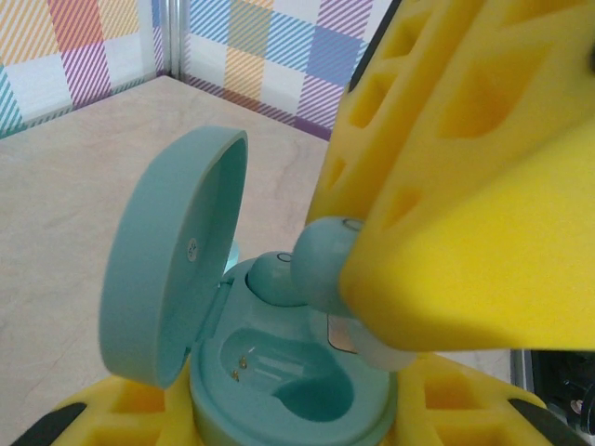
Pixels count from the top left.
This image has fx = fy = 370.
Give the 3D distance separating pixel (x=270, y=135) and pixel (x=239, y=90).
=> Looks like 7.9in.
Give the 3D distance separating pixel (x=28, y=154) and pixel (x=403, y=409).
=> Looks like 23.0in.
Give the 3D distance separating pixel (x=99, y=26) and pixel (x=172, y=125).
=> Looks like 8.0in.
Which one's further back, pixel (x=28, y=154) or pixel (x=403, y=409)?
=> Pixel (x=28, y=154) sits farther back.
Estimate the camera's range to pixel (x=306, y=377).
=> About 2.7in from the camera.
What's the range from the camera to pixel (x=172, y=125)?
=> It's 24.2in away.
